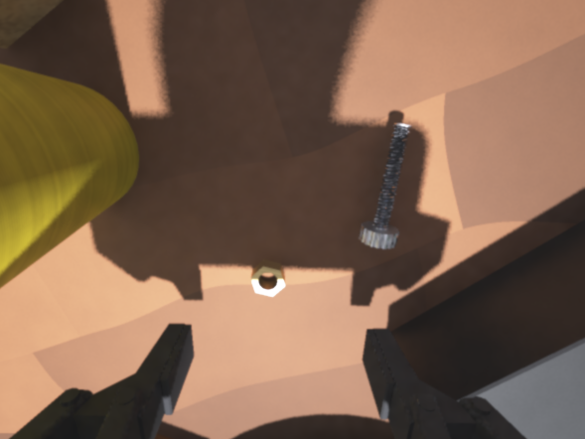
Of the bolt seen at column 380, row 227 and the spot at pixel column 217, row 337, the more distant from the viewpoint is the spot at pixel column 217, row 337.
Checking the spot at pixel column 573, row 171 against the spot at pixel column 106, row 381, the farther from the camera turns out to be the spot at pixel column 106, row 381.
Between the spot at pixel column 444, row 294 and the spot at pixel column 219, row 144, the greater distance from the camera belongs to the spot at pixel column 444, row 294.
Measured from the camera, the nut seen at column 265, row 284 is 0.132 m away.
